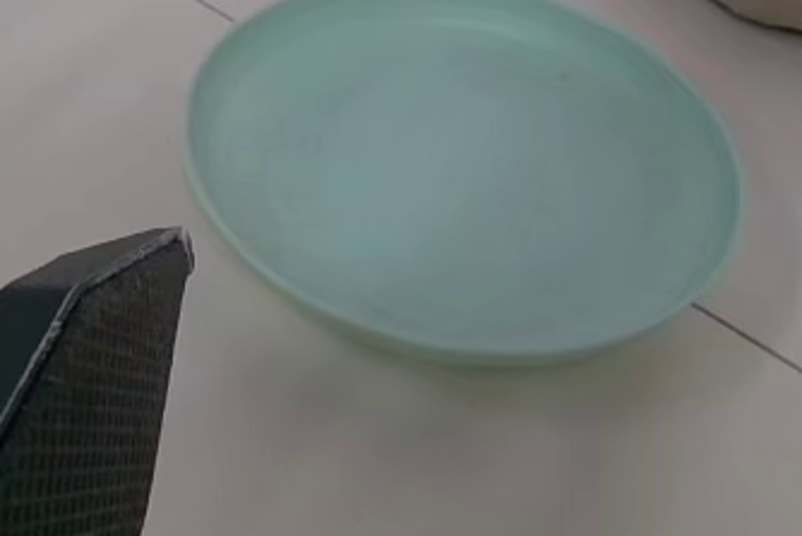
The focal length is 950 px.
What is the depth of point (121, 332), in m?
0.082
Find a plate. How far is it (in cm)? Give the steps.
Location: (459, 167)
Opposite edges: (191, 122), (739, 222)
Size in pixels = √((739 - 191)² + (222 - 122)²) = 557 px
Actual size ≈ 18.4 cm
Distance from the camera = focal length · actual size / size in pixels = 950 · 18.4 / 557 = 31.4 cm
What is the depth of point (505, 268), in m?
0.305
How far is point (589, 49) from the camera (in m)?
0.391
